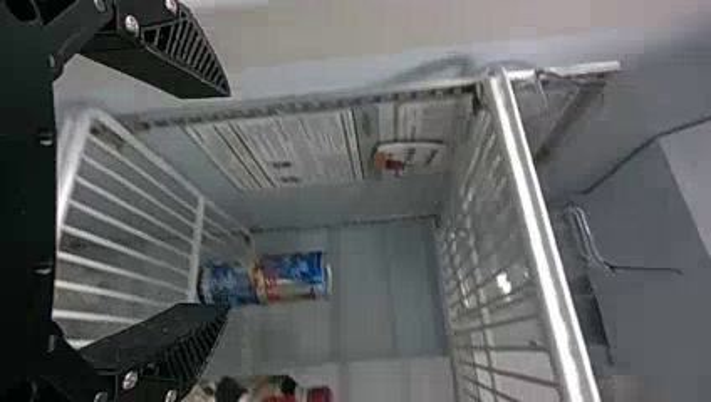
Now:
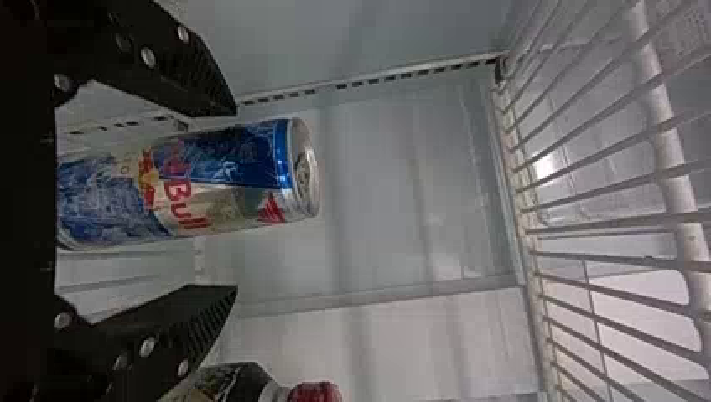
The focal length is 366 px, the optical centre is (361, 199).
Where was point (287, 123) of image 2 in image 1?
[321, 254]
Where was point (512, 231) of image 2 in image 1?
[446, 318]
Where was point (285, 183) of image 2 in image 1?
[319, 282]
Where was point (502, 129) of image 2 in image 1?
[440, 255]
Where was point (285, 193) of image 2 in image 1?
[319, 287]
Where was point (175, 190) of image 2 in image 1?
[268, 281]
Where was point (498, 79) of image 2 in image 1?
[437, 227]
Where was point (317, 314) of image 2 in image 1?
[319, 366]
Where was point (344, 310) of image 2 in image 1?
[337, 365]
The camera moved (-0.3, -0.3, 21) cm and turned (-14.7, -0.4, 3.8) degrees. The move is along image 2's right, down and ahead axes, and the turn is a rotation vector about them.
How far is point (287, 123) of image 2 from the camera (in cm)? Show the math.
Same point in image 1: (321, 254)
Lens distortion: small
With the camera's turn undone = (321, 254) rotated by (14.7, 0.4, -3.8) degrees = (324, 162)
Parallax in y = 162 - 123 = 39 px
Pixels from centre = 162 - 199 = -37 px
Depth = (focal length · move down - pixels from centre · move ahead) / parallax = (366 · (-0.3) - (-37) · 21) / 39 = (-109.8 - (-777)) / 39 = 667.2 / 39 = 17.1 cm
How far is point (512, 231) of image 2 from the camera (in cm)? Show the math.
Same point in image 1: (446, 318)
Lens distortion: small
With the camera's turn undone = (446, 318) rotated by (14.7, 0.4, -3.8) degrees = (449, 215)
Parallax in x = 449 - 512 = -63 px
Pixels from centre = 449 - 361 = 88 px
Depth = (focal length · move right - pixels from centre · move ahead) / parallax = (366 · (-0.3) - 88 · 21) / (-63) = (-109.8 - 1848) / (-63) = -1957.8 / (-63) = 31.1 cm
